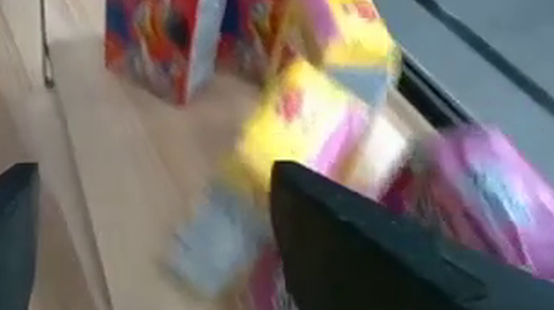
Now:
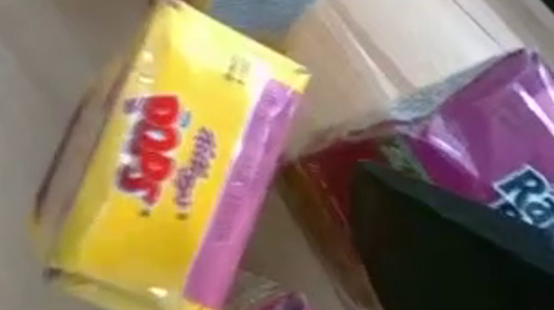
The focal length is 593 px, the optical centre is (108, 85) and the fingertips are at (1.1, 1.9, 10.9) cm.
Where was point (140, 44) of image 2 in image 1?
[287, 75]
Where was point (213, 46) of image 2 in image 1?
[327, 83]
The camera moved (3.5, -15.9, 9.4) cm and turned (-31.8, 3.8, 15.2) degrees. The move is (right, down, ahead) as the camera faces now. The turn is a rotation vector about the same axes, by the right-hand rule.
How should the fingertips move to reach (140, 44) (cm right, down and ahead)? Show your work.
Match in image 1: (287, 75)
Lens distortion: small
Without the rotation = (287, 75) rotated by (31.8, -3.8, -15.2) degrees = (217, -344)
Parallax in y = -344 - 44 = -388 px
Pixels from centre = -344 - 85 = -429 px
Depth = (focal length * move down - pixels from centre * move ahead) / parallax = (593 * (-15.9) - (-429) * 9.4) / (-388) = (-9428.7 - (-4032.6)) / (-388) = -5396.1 / (-388) = 13.9 cm
Right of the camera = (x - centre x) * depth / focal length = (140 - 108) * 13.9 / 593 = 0.8 cm
Down from the camera = (y - centre y) * depth / focal length = (44 - 85) * 13.9 / 593 = -1.0 cm
From the fingertips = (right, down, depth) - fingertips = (0.8, -1.0, 13.9) - (1.1, 1.9, 10.9) = (-0.3, -2.9, 3.0) cm
Between the fingers? no
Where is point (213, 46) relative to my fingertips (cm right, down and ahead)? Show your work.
Match in image 1: (327, 83)
Lens distortion: small
Without the rotation = (327, 83) rotated by (31.8, -3.8, -15.2) degrees = (264, -346)
Parallax in y = -346 - 46 = -392 px
Pixels from centre = -346 - 85 = -431 px
Depth = (focal length * move down - pixels from centre * move ahead) / parallax = (593 * (-15.9) - (-431) * 9.4) / (-392) = (-9428.7 - (-4051.4)) / (-392) = -5377.3 / (-392) = 13.7 cm
Right of the camera = (x - centre x) * depth / focal length = (213 - 108) * 13.7 / 593 = 2.4 cm
Down from the camera = (y - centre y) * depth / focal length = (46 - 85) * 13.7 / 593 = -0.9 cm
From the fingertips = (right, down, depth) - fingertips = (2.4, -0.9, 13.7) - (1.1, 1.9, 10.9) = (1.3, -2.8, 2.8) cm
Between the fingers? no
